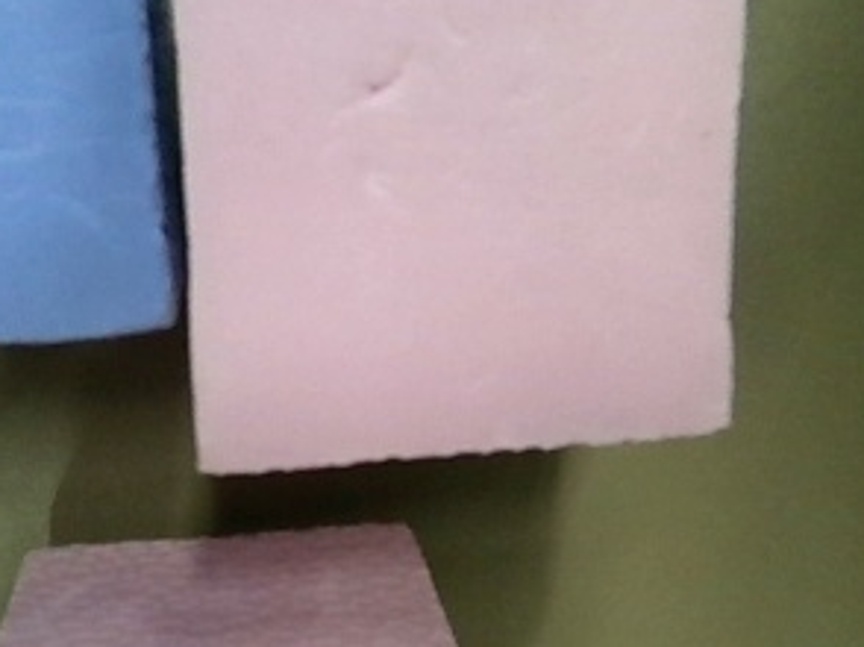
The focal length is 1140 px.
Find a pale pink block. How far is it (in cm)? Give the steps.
Position in the image: (459, 51)
Edges: (185, 163), (737, 129)
Span in the image = √((737 − 185)² + (163 − 129)²) = 553 px
True span ≈ 5.8 cm
Distance from the camera = focal length × true span / span in the image = 1140 × 5.8 / 553 = 12.0 cm
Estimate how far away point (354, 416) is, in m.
0.12
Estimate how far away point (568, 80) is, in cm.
11.7
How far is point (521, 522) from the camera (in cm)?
19.0
